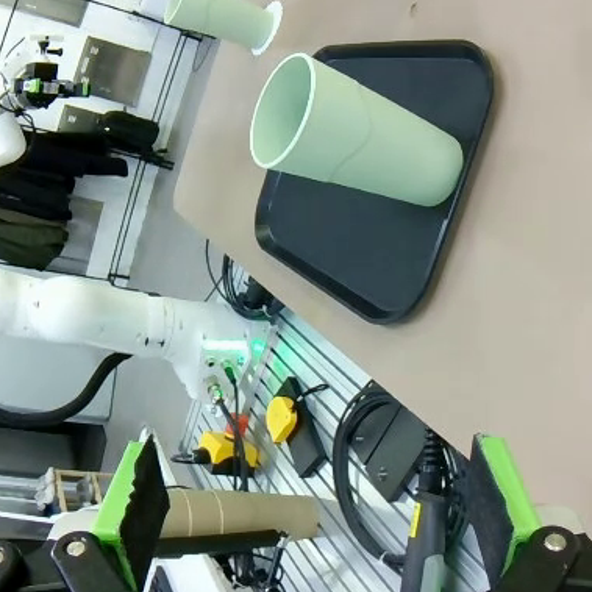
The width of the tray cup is 7.2 centimetres.
